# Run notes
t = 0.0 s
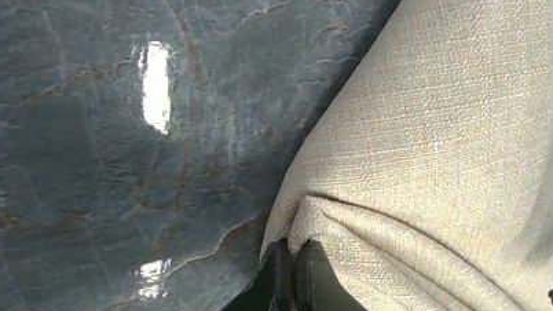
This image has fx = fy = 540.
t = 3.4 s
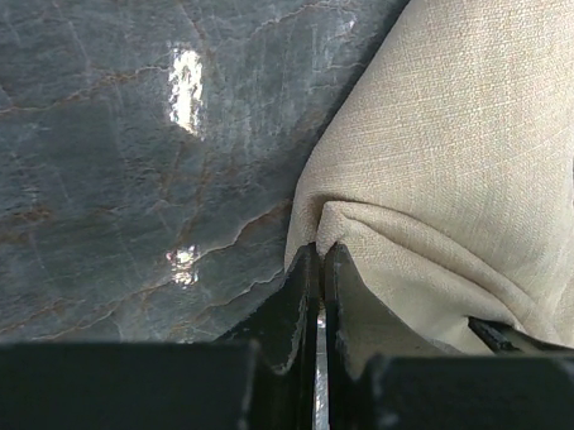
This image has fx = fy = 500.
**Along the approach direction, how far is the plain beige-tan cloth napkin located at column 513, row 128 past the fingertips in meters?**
0.037 m

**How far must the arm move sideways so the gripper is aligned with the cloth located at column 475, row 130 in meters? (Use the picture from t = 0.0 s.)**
0.050 m right

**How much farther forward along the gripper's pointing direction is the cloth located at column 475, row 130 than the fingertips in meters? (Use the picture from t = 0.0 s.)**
0.028 m

